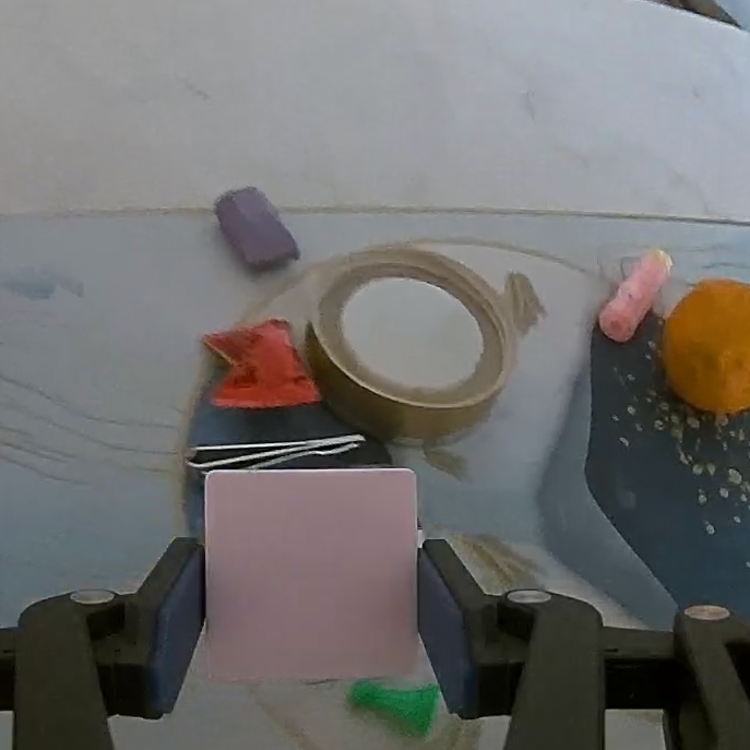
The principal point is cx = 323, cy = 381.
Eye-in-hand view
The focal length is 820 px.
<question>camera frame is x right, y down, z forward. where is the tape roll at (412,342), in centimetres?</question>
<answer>(3.6, -0.8, 28.8)</answer>
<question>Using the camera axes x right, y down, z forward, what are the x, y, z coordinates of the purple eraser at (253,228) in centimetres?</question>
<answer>(-2.2, -5.4, 32.3)</answer>
